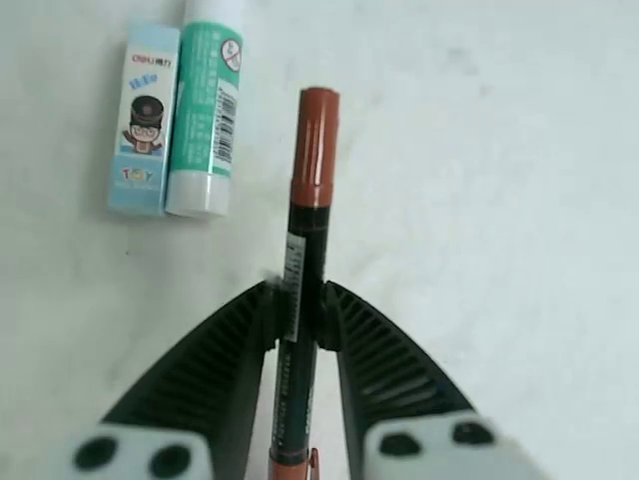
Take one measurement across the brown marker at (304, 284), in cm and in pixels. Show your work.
True span: about 1.1 cm
Endpoints: (284, 282), (322, 286)
Span in pixels = sqrt((322 - 284)^2 + (286 - 282)^2) = 38 px
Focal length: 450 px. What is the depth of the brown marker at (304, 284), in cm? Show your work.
Distance from the camera = focal length * true span / span in pixels = 450 * 1.1 / 38 = 13.0 cm
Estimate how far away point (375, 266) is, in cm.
17.9
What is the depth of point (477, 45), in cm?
19.6
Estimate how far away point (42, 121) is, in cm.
15.4
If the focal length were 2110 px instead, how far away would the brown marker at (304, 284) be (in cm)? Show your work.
Distance from the camera = focal length * true span / span in pixels = 2110 * 1.1 / 38 = 61.1 cm
